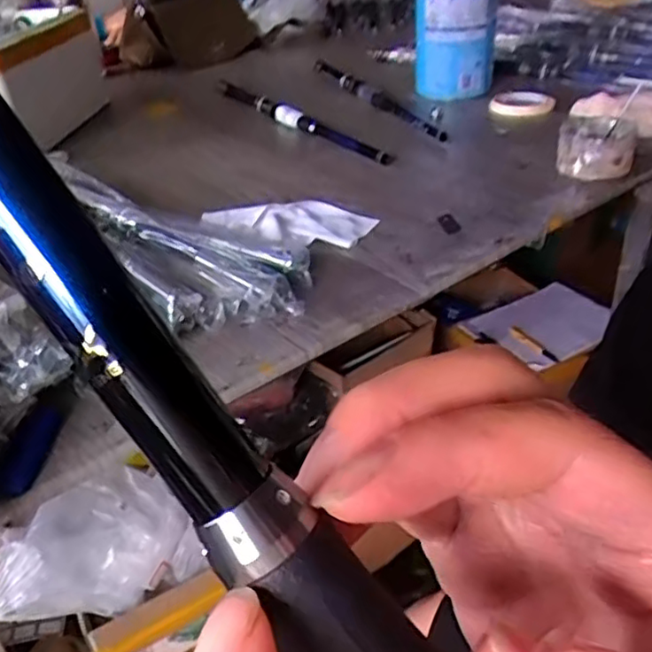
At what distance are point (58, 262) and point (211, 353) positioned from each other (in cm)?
40.7

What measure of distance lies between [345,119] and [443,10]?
0.259 metres

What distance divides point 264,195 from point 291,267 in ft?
0.720

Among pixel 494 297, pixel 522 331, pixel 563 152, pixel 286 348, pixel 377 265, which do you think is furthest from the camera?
pixel 494 297

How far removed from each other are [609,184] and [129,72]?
102.7cm

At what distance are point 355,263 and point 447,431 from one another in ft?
1.655

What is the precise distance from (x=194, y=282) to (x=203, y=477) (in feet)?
1.531

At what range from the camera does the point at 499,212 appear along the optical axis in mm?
664

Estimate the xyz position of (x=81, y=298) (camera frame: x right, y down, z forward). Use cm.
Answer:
(-3.7, -0.4, 9.7)

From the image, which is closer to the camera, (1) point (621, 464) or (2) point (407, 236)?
(1) point (621, 464)

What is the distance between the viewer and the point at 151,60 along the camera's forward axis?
133.8 cm

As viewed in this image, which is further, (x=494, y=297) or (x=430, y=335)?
(x=494, y=297)

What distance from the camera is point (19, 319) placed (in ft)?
1.438

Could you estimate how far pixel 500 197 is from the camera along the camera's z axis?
2.289 ft

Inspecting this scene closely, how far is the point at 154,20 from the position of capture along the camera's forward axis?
1259 mm

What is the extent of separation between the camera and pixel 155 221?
639 mm

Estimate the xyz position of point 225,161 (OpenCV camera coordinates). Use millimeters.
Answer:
(-130, -213, 827)

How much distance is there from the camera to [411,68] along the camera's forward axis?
1.178m

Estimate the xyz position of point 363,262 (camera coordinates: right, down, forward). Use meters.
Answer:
(0.036, -0.060, 0.607)

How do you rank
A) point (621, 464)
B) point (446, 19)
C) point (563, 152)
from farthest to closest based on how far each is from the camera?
point (446, 19)
point (563, 152)
point (621, 464)

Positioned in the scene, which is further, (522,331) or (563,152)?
(522,331)

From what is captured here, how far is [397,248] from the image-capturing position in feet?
2.033

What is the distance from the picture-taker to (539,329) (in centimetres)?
136.1
